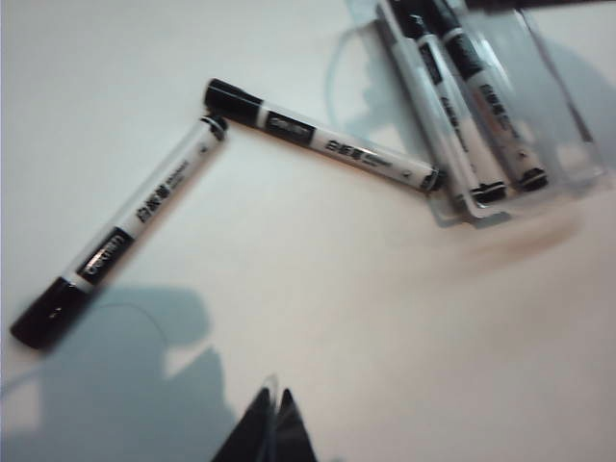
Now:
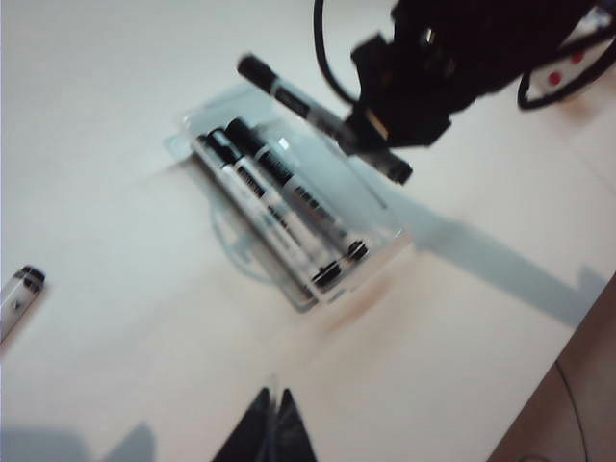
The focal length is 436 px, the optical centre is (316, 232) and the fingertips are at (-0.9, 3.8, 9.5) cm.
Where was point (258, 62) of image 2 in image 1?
out of view
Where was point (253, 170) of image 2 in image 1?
[437, 52]
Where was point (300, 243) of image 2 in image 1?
[467, 149]
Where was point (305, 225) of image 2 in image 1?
[479, 131]
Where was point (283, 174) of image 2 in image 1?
[472, 65]
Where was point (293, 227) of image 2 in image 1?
[463, 129]
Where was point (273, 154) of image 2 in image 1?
[467, 39]
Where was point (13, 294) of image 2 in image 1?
[201, 137]
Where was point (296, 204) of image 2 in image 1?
[476, 105]
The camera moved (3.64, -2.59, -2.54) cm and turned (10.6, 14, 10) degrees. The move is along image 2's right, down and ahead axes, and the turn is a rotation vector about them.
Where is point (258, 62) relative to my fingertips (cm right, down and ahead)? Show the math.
Same point in image 1: out of view, so can't triangulate
Depth ~ 30.2 cm
Right of the camera = (x - centre x) * depth / focal length = (258 - 316) * 30.2 / 436 = -4.0 cm
Down from the camera = (y - centre y) * depth / focal length = (62 - 232) * 30.2 / 436 = -11.8 cm
Offset = (right, down, depth) - fingertips = (-4.0, -11.8, 30.2) - (-0.9, 3.8, 9.5) = (-3.1, -15.6, 20.7) cm
If I closed now, would that point be between the fingertips? no
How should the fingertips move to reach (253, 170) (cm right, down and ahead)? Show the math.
Same point in image 1: (437, 52)
Lens distortion: small
With the camera's turn undone = (437, 52) rotated by (-10.6, -14, -10) degrees = (301, 137)
Disparity in x = 301 - 253 = 48 px
Pixels from centre = 301 - 316 = -15 px
Depth = (focal length * move right - pixels from centre * move ahead) / disparity = (436 * 3.64 - (-15) * (-2.54)) / 48 = (1587.04 - 38.1) / 48 = 1548.94 / 48 = 32.3 cm
Right of the camera = (x - centre x) * depth / focal length = (253 - 316) * 32.3 / 436 = -4.7 cm
Down from the camera = (y - centre y) * depth / focal length = (170 - 232) * 32.3 / 436 = -4.6 cm
Offset = (right, down, depth) - fingertips = (-4.7, -4.6, 32.3) - (-0.9, 3.8, 9.5) = (-3.8, -8.4, 22.8) cm
If I closed now, would that point be between the fingertips? no
